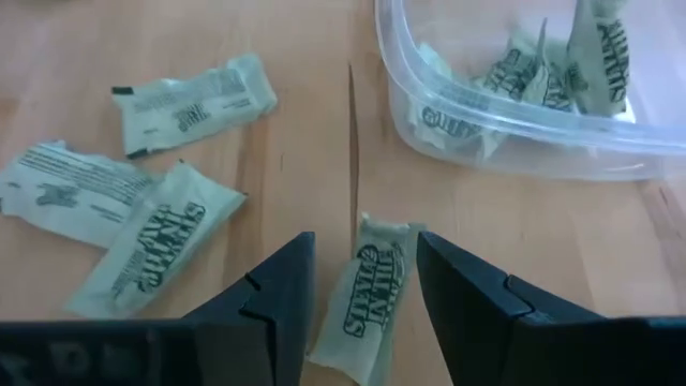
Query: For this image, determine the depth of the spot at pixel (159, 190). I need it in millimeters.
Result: 121 mm
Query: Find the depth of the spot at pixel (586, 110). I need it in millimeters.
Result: 139 mm
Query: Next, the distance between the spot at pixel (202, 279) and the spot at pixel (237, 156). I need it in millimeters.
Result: 47 mm
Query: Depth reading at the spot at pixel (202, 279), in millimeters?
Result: 115 mm
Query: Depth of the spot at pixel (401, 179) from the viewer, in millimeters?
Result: 136 mm
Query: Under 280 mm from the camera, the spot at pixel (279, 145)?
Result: Yep
